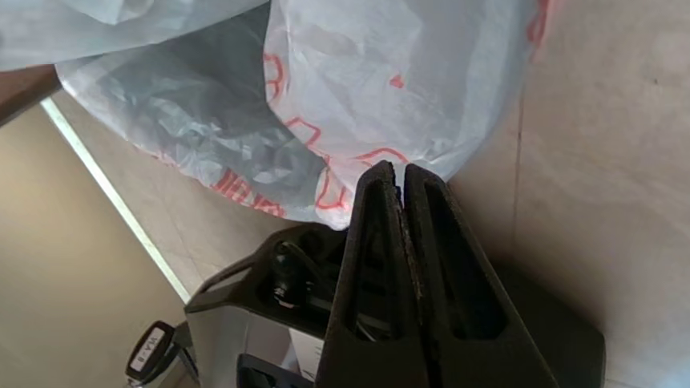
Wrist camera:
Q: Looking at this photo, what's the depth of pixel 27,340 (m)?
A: 1.039 m.
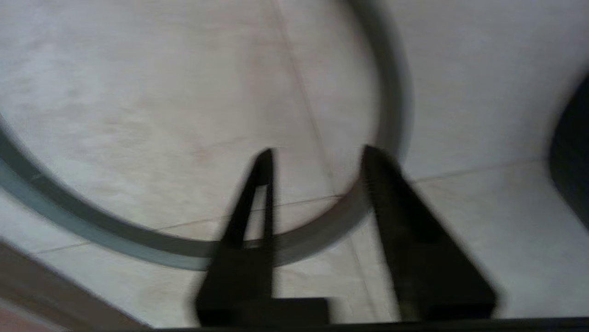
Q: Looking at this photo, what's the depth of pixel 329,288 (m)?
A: 0.323 m.
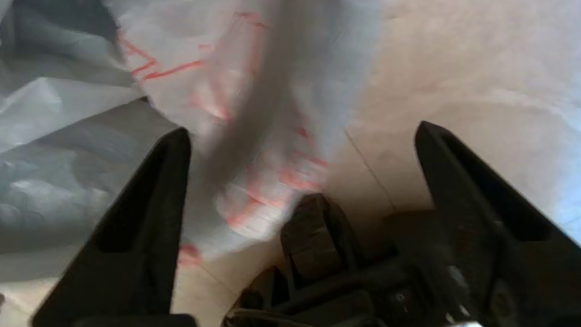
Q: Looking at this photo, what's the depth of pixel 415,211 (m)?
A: 0.559 m.
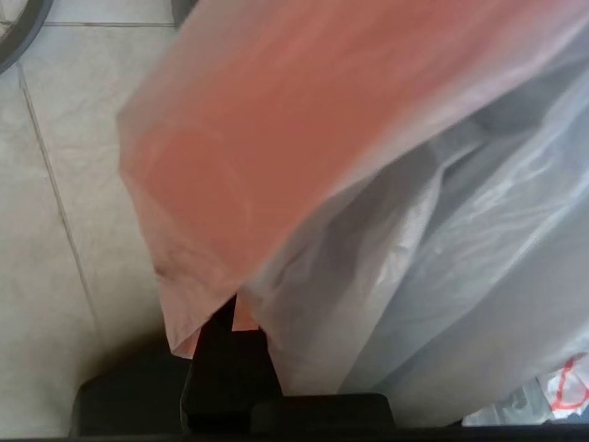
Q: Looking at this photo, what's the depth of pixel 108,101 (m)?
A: 0.311 m.
